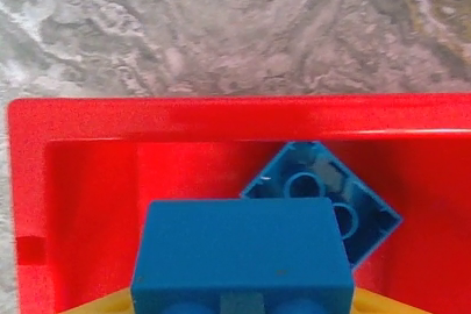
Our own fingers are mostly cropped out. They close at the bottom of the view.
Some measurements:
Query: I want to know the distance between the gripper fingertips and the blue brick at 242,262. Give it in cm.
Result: approx. 2.7 cm
